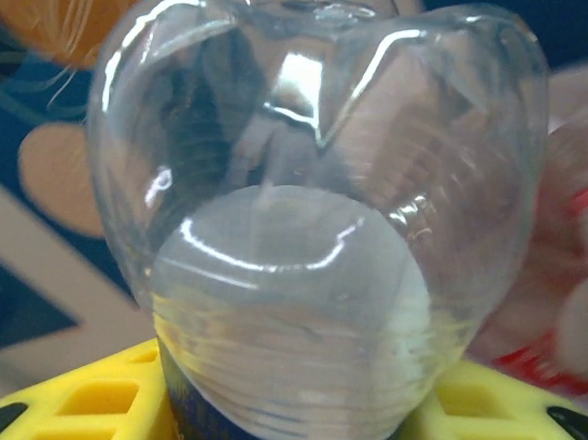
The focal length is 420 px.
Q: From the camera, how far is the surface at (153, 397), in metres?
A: That's 0.067 metres.
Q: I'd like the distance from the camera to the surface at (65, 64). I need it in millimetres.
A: Somewhere near 417 millimetres.
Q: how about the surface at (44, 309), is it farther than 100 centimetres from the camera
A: no
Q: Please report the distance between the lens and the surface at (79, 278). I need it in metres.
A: 0.643 metres or so.
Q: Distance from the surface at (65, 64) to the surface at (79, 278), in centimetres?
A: Close to 35.1 centimetres.
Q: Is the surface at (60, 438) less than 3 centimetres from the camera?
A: no
